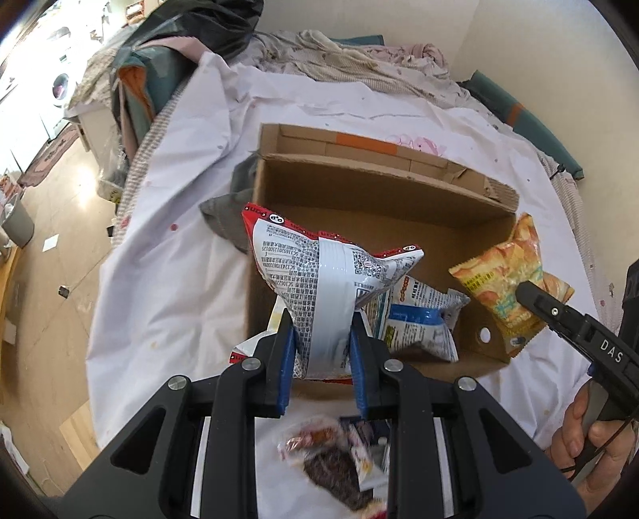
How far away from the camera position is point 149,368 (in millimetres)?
202

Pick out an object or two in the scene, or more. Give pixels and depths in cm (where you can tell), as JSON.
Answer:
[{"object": "wooden floor", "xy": [52, 224]}, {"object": "open cardboard box", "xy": [383, 192], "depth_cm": 22.5}]

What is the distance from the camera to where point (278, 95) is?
484 mm

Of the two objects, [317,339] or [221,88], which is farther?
[221,88]

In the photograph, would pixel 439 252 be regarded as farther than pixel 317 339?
Yes

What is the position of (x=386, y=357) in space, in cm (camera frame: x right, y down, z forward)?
(2.4, 3.7, 8.2)

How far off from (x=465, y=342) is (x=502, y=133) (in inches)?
33.42

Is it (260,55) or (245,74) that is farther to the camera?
(260,55)

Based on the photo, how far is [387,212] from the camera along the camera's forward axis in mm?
279

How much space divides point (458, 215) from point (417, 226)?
2.25 inches

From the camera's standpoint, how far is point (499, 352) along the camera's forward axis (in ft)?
0.728

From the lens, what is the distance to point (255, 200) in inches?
6.72

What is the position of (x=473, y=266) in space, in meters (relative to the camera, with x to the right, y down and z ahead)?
(0.123, 0.008, 0.171)

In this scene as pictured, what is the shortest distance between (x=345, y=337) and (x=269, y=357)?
0.035 metres

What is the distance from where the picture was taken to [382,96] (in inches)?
25.67

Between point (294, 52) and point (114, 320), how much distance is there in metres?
1.143

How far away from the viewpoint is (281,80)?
54.6 centimetres

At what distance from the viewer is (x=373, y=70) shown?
2.168 ft
